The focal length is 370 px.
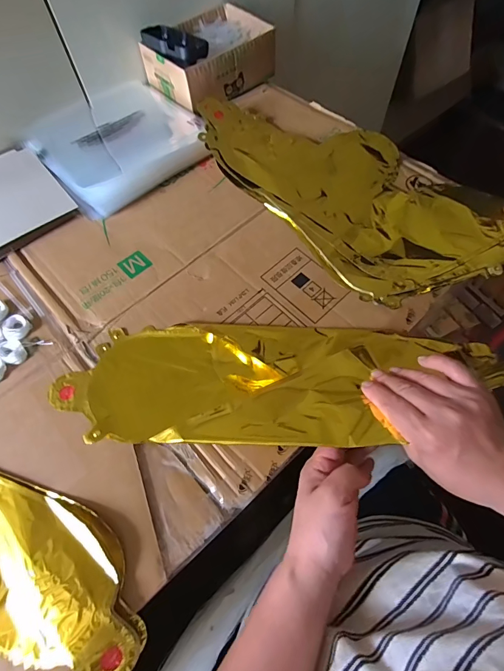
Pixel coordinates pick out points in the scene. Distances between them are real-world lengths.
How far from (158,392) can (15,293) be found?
233 mm

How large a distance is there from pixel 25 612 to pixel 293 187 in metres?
0.530

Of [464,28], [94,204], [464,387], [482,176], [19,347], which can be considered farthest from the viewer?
[482,176]

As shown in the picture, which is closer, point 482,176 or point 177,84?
point 177,84

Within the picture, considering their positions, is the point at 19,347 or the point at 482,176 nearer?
the point at 19,347

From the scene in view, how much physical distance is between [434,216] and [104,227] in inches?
17.48

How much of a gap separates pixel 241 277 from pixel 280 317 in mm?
73

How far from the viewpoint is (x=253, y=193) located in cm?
50.7

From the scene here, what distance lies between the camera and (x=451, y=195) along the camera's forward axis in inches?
20.00

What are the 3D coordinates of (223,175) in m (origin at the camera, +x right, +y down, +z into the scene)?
(-0.042, -0.234, 0.531)

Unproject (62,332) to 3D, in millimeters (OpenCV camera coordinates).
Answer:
(-219, -3, 422)

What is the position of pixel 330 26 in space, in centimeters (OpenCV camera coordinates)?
(29.5, -116.8, 138.1)

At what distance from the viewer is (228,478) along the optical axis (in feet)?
1.147

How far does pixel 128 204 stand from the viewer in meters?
0.518

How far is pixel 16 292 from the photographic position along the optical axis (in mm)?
452

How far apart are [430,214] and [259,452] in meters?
0.383

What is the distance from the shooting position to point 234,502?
34.2cm

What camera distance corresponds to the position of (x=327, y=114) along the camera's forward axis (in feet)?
1.936

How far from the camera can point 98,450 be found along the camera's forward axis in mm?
357

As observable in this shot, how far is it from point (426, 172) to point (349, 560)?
1.665 feet

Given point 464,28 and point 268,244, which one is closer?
point 268,244

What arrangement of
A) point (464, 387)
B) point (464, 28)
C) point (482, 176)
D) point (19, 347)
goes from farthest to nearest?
point (482, 176) > point (464, 28) > point (19, 347) > point (464, 387)

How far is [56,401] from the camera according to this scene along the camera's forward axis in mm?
382
